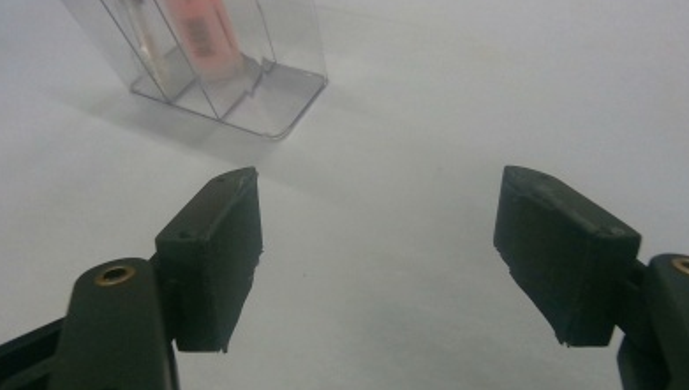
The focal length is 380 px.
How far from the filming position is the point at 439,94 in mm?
221

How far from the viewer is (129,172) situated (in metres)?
0.21

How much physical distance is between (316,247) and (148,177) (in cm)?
10.6

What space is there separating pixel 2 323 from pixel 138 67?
0.14 m

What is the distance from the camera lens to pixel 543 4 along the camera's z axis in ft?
0.85

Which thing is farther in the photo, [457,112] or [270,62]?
[457,112]

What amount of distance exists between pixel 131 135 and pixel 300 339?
0.17 meters

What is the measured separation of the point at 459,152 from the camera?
0.20 m

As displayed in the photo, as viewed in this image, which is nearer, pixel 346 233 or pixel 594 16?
pixel 346 233

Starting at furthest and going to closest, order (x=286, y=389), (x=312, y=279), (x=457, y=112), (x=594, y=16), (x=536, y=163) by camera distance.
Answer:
(x=594, y=16) → (x=457, y=112) → (x=536, y=163) → (x=312, y=279) → (x=286, y=389)

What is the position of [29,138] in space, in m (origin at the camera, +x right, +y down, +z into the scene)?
(-0.196, -0.035, 0.241)

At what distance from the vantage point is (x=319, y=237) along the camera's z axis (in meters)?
0.18

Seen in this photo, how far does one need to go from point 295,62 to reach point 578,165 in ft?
0.50

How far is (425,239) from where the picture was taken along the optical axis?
17.0 cm

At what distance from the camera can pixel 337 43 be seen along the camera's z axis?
26.0 centimetres

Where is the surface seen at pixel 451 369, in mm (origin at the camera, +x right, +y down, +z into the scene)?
(39, 64, 138)

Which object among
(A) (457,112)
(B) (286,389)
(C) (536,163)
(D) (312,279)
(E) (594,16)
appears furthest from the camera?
(E) (594,16)

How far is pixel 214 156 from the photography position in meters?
0.21

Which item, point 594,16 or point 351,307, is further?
point 594,16

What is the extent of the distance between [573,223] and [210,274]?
0.07 metres

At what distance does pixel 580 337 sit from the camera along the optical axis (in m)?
0.07

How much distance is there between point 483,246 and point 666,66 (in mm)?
164

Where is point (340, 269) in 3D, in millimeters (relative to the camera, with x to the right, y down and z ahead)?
(-1, 32, 166)
